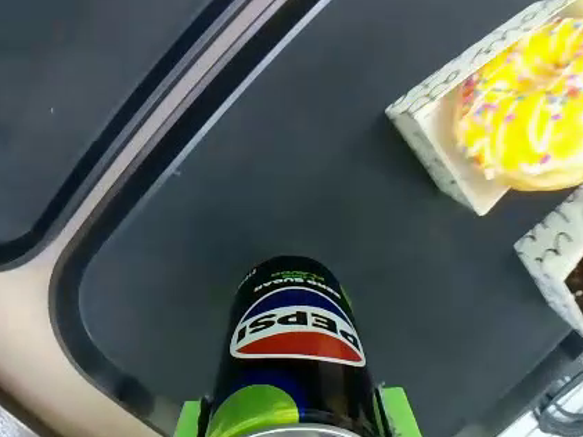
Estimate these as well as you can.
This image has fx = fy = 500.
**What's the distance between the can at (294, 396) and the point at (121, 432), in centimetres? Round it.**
approximately 21cm

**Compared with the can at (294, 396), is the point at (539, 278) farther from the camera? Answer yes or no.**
yes

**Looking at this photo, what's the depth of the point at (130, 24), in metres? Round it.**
approximately 0.22m

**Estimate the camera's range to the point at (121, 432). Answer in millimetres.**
approximately 280mm

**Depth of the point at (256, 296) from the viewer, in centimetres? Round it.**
approximately 19cm

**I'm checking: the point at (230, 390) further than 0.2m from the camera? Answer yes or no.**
no

